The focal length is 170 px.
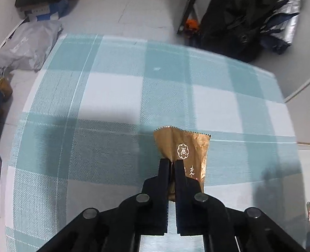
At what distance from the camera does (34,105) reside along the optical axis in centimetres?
17.5

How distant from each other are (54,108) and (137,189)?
0.14m

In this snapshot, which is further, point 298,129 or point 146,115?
point 298,129

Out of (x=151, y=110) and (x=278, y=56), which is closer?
(x=151, y=110)

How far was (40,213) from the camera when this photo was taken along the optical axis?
5.09 inches

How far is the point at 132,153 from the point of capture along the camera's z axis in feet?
0.59

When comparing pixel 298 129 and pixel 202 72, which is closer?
pixel 202 72

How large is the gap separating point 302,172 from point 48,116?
1.323 feet

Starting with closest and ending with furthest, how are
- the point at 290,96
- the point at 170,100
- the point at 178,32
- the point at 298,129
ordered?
1. the point at 170,100
2. the point at 290,96
3. the point at 298,129
4. the point at 178,32

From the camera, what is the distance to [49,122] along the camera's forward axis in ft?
0.56

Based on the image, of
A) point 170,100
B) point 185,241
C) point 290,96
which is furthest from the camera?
point 290,96

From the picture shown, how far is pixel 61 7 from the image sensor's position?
0.83 meters

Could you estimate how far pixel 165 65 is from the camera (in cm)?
23.8

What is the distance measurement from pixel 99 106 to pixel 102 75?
49 mm

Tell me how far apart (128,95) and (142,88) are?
2.2 centimetres

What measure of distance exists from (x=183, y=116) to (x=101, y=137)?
10.2 cm

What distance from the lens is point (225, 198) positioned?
17.4cm

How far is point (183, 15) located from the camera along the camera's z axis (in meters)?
0.82

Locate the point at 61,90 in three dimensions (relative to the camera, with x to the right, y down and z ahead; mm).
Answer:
(-123, -45, 191)

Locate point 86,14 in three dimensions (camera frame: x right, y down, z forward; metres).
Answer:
(-0.501, -0.776, 0.926)

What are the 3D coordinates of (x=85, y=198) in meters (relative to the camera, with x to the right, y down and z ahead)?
(-0.071, 0.073, 0.150)

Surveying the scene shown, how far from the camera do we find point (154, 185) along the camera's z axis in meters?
0.08

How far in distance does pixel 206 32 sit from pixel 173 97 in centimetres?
37.0
